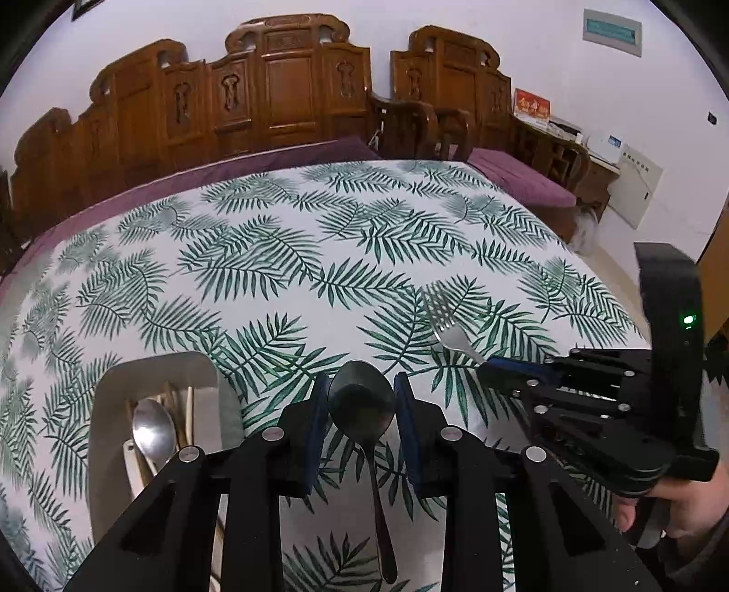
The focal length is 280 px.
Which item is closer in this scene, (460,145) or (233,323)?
(233,323)

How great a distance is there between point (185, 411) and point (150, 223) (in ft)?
1.33

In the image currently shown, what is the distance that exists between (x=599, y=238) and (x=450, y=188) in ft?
4.98

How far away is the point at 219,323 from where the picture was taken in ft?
0.85

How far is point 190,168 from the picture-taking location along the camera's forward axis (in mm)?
934

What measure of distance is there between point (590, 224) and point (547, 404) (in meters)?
1.75

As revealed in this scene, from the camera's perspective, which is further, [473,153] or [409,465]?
[473,153]

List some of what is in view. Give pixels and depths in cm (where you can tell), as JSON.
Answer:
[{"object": "purple-cushioned bench", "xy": [520, 181], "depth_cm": 86.4}, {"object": "metal spoon", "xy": [363, 403], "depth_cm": 10.9}, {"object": "grey tray", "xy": [103, 430]}]

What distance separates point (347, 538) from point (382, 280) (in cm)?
25.3

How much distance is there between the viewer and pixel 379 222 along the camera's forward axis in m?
0.40

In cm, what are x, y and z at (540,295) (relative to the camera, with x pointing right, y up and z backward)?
(22.7, 0.3, -31.3)

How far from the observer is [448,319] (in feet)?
0.73

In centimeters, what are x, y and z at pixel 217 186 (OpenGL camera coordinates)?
(-30.3, 23.2, -50.1)

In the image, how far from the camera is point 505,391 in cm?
16.5

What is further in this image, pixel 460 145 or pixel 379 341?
pixel 460 145

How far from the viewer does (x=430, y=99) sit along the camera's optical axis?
1.07m

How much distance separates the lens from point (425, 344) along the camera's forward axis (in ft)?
0.84

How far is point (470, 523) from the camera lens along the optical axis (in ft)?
0.14
